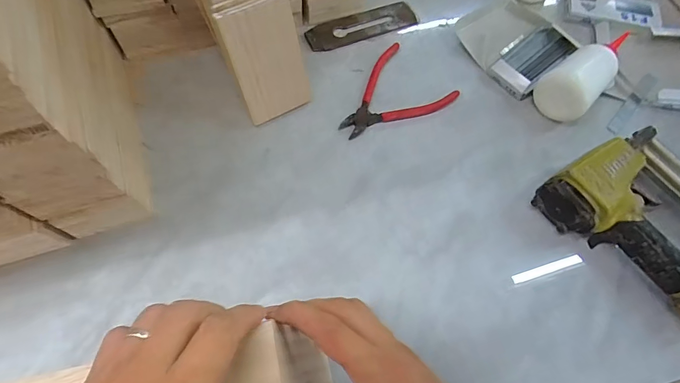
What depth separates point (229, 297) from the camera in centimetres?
37.4

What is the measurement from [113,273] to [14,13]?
230mm

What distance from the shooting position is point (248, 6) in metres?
0.367

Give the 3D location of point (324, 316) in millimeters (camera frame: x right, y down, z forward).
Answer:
(-10, 83, 259)

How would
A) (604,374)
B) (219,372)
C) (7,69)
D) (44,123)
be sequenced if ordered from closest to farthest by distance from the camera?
(219,372), (7,69), (44,123), (604,374)

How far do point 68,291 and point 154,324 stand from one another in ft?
0.741

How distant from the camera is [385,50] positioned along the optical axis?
505 mm

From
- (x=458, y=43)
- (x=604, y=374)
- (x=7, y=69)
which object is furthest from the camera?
(x=458, y=43)

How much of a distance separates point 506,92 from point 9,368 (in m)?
0.581

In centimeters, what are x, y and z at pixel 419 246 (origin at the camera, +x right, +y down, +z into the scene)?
(8.3, 5.7, 40.3)

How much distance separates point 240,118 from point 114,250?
0.193 m

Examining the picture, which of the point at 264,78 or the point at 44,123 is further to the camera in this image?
the point at 264,78

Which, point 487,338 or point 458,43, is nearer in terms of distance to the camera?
point 487,338

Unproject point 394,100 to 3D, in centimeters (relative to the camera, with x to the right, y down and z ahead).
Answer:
(6.7, -11.2, 47.5)

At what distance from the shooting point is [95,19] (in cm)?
42.4

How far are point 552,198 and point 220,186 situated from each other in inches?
13.46

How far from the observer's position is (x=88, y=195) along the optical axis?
13.32 inches

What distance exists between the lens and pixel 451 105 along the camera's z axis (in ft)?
1.555

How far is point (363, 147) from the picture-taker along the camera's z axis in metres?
0.445

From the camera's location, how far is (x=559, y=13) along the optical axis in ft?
1.777

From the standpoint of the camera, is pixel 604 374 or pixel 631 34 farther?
pixel 631 34

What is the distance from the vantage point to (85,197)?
1.114 ft

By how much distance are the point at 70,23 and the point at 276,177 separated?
0.230 metres
